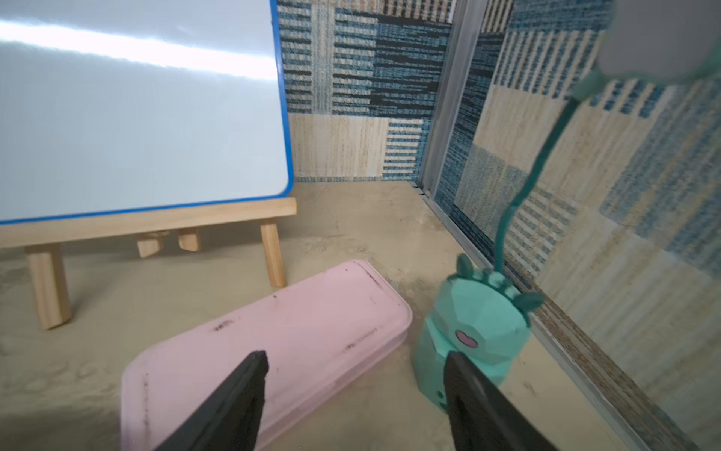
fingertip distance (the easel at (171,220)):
196 millimetres
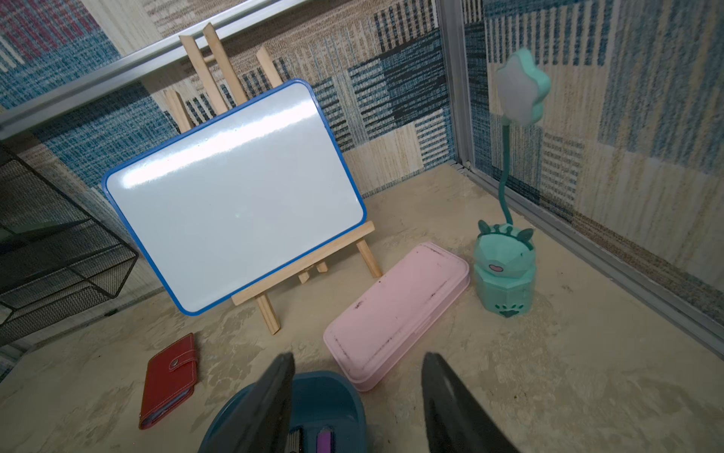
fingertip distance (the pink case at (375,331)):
227 millimetres
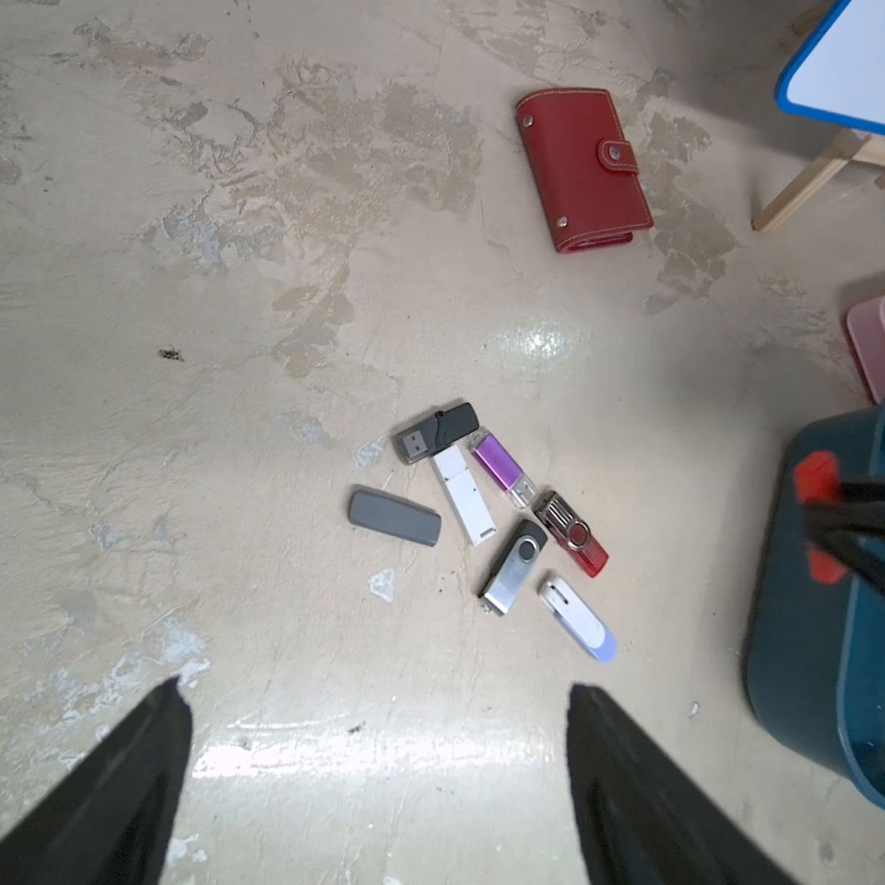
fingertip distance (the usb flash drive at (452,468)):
208 millimetres
